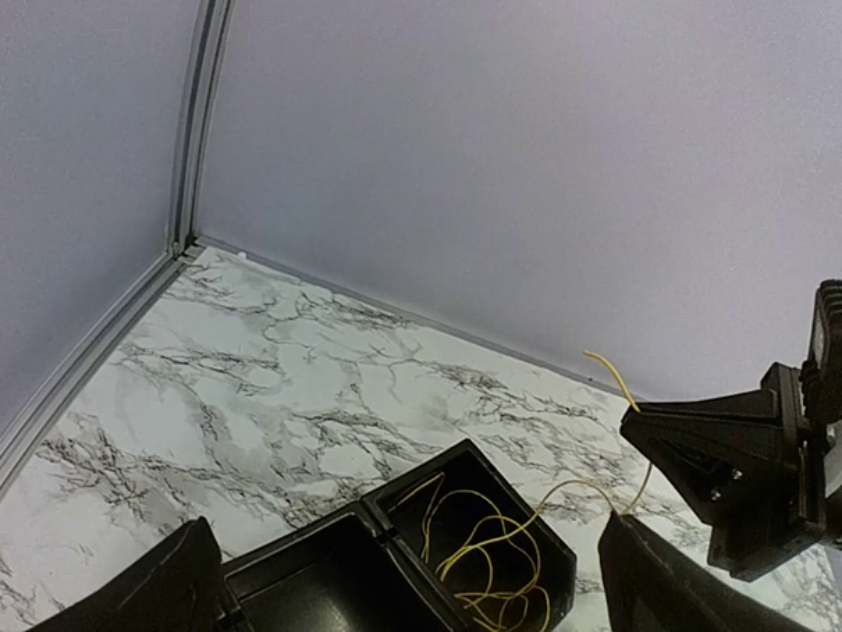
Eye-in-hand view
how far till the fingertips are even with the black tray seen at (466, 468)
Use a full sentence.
The approach depth from the fingertips to the black tray seen at (466, 468) is about 22.9 cm.
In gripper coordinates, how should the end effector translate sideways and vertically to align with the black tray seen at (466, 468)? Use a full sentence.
In the tool frame, pointing the fingers straight at the black tray seen at (466, 468) calls for a shift of 5.1 cm to the right and 19.7 cm down.
